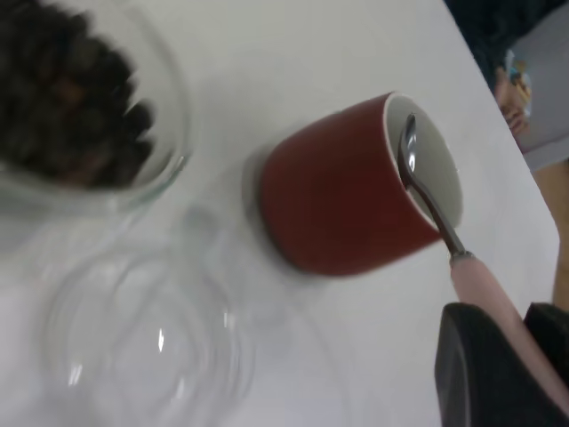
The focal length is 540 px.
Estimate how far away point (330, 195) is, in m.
0.270
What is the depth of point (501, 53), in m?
0.998
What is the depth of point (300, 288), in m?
0.313
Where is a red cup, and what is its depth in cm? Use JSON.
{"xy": [339, 211], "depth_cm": 26.9}
